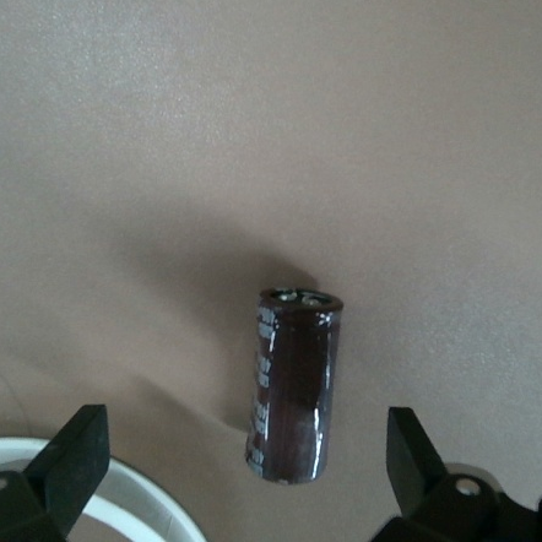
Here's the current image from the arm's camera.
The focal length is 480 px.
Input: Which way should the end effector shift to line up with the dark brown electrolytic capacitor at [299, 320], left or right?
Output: Right.
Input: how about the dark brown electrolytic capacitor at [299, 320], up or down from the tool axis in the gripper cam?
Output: Up.
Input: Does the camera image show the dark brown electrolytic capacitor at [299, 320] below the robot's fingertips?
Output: No.
